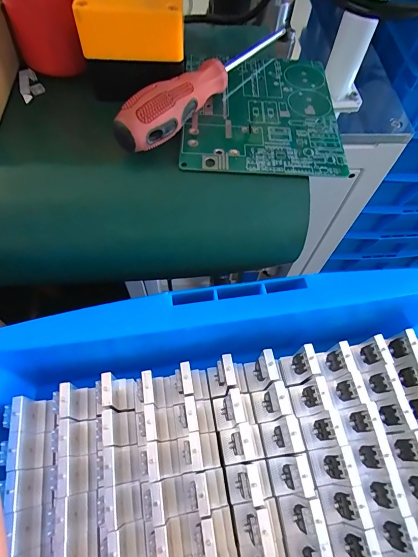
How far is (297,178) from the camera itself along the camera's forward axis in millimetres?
247

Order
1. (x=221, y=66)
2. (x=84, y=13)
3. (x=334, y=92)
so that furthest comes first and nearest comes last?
(x=334, y=92), (x=221, y=66), (x=84, y=13)

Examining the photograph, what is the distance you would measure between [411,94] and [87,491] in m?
0.726

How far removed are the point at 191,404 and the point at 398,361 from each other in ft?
0.628

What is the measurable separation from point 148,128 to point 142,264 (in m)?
0.106

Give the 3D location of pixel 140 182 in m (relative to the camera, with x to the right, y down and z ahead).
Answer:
(-0.049, -0.069, 0.248)

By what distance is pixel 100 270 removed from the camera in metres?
0.287

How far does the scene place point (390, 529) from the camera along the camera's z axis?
249mm

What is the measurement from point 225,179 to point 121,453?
0.224m

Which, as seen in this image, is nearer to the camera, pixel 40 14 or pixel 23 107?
pixel 40 14

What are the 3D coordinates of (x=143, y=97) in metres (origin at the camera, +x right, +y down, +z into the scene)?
(-0.043, -0.120, 0.228)

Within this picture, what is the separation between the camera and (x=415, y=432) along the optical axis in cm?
26.3

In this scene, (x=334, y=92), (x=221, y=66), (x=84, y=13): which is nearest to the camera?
(x=84, y=13)

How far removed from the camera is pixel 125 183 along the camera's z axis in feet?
0.826

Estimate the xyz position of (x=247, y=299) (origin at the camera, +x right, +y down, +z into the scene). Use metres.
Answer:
(0.030, 0.016, 0.268)

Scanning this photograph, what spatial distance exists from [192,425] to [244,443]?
0.130ft

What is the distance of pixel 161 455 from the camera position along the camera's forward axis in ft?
0.900

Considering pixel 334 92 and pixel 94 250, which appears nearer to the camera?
pixel 94 250

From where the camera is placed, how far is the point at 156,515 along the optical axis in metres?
0.230

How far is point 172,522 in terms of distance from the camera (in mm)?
254

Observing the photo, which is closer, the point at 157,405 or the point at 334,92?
the point at 157,405

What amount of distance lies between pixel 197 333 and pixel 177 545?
5.92 inches

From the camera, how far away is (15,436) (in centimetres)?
25.3
